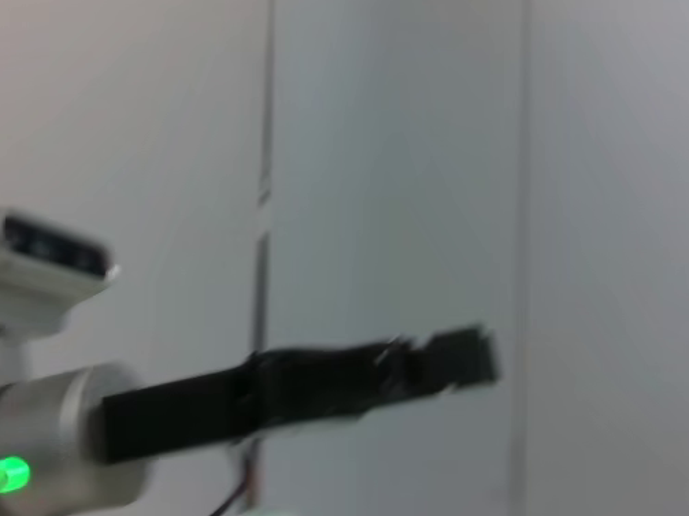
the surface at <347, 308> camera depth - 0.804 m
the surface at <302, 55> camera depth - 0.904 m
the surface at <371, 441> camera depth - 0.757 m
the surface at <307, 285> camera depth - 0.865 m
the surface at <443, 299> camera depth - 0.697 m
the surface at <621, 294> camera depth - 0.559 m
